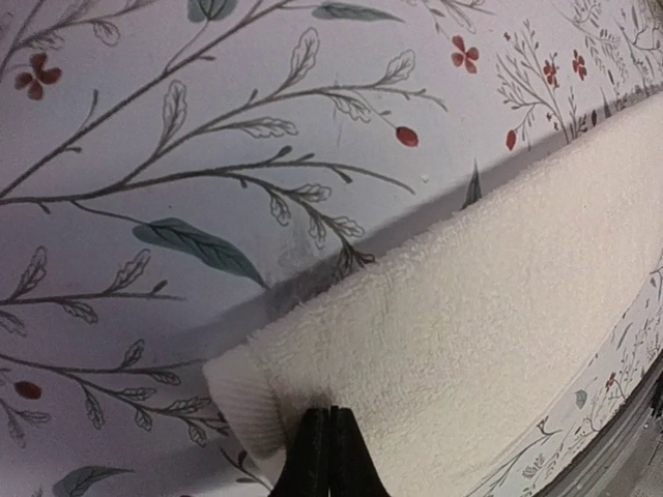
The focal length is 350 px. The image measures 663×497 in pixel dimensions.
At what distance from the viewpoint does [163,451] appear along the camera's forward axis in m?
0.081

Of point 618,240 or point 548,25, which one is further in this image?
point 618,240

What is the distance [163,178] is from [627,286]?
0.267m

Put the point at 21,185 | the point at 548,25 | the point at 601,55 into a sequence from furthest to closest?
the point at 601,55, the point at 548,25, the point at 21,185

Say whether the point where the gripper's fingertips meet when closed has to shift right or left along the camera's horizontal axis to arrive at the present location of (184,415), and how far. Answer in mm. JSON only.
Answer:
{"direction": "left", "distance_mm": 39}

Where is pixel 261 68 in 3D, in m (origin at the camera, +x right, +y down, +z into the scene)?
(-0.017, -0.044, 0.080)

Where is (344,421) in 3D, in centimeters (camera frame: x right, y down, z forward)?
(0.4, 4.5, 8.2)

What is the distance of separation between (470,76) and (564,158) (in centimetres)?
6.0

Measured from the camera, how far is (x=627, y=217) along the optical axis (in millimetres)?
167

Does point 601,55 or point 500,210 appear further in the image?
point 601,55

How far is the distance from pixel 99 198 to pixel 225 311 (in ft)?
0.135

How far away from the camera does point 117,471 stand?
0.076 m

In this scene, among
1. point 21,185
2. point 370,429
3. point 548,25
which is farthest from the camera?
point 548,25

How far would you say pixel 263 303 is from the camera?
0.088 metres

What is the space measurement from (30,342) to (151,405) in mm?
36

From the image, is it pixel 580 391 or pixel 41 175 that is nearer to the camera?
pixel 41 175

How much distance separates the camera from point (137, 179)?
0.238 feet

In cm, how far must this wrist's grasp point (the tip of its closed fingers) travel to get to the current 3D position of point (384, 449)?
3.1

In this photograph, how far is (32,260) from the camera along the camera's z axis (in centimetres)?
6.4

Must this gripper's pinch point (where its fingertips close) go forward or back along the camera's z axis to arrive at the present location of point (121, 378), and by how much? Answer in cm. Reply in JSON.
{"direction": "back", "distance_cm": 1.8}

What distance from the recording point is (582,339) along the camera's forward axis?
0.156m

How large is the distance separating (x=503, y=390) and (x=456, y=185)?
9.0cm

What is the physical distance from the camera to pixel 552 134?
0.128m

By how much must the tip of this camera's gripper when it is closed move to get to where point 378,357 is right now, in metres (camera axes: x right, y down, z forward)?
(0.014, -0.019, 0.005)

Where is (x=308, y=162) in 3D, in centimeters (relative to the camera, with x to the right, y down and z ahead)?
(-0.5, -2.1, 8.8)

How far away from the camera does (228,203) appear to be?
0.082 metres

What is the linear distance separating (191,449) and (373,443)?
0.191 ft
